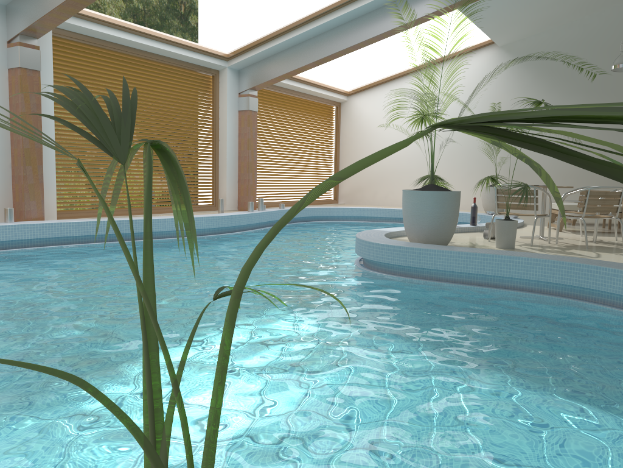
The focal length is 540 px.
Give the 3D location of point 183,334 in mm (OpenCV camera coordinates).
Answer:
(-823, 643, 3467)

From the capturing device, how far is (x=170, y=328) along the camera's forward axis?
360 centimetres

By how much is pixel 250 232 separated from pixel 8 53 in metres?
4.64

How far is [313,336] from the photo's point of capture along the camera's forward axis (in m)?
3.47

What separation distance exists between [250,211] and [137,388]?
313 inches

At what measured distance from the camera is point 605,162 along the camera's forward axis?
31cm

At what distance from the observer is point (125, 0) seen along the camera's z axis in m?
19.6

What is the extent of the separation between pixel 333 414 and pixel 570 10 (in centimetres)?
1247

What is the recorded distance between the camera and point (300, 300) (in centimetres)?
451

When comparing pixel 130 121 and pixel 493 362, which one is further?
pixel 493 362

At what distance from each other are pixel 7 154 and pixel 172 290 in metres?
4.59

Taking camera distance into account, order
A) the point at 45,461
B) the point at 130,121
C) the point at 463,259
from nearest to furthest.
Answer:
1. the point at 130,121
2. the point at 45,461
3. the point at 463,259

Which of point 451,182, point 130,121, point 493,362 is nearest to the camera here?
point 130,121

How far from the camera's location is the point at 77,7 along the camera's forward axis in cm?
702

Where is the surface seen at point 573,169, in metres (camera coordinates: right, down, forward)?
(6.25, -1.55, 12.88)

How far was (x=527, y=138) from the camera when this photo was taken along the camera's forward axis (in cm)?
31

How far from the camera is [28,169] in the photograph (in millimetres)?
7681

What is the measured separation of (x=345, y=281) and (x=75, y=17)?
20.9 ft

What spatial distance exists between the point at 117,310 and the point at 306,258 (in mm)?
3140

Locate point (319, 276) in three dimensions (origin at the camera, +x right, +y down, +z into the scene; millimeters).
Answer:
(79, 444, 5587)

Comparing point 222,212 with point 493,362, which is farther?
point 222,212

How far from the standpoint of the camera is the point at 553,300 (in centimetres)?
470

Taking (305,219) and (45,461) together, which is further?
(305,219)
